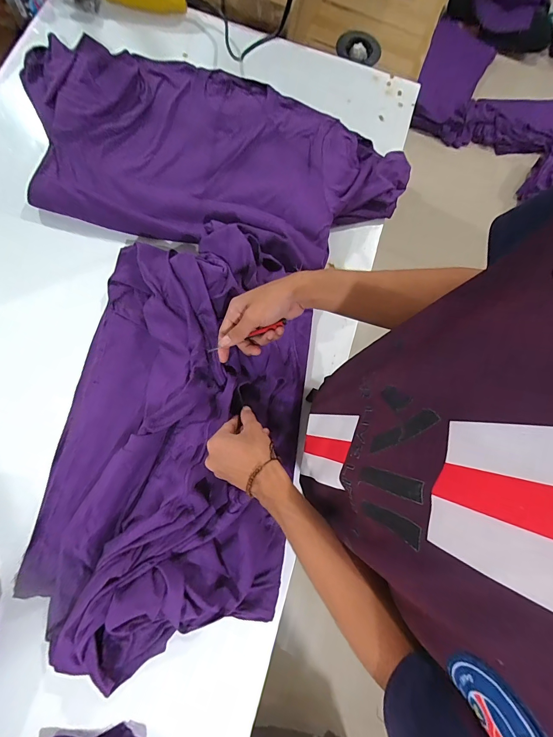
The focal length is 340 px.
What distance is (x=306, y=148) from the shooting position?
0.627 m

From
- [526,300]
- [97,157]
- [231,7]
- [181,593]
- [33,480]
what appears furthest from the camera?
[231,7]

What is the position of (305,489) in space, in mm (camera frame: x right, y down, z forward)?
(38, 157, 446)

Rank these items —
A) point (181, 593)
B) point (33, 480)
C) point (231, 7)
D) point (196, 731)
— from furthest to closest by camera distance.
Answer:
point (231, 7), point (196, 731), point (33, 480), point (181, 593)

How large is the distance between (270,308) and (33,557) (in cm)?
45.9

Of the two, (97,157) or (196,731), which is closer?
(97,157)

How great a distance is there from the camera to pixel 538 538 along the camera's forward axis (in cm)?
16.4

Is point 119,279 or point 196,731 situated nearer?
point 119,279

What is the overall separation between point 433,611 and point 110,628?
38.2 cm

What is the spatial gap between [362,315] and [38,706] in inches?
26.30

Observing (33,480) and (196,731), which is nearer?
(33,480)

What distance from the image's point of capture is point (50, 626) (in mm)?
459

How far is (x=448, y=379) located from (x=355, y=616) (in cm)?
26.2

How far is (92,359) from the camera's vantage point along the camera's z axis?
556mm

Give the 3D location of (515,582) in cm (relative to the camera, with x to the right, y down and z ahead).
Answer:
(11.5, 10.3, 16.6)

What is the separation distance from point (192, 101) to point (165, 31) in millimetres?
247

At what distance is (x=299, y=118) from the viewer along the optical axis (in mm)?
663

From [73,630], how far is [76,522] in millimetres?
123

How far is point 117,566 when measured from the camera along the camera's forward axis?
42.7 cm

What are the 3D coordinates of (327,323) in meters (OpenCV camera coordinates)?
(0.090, -0.079, 0.604)

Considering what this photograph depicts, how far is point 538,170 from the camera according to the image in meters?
1.578

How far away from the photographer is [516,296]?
215 mm

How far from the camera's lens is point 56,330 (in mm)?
569
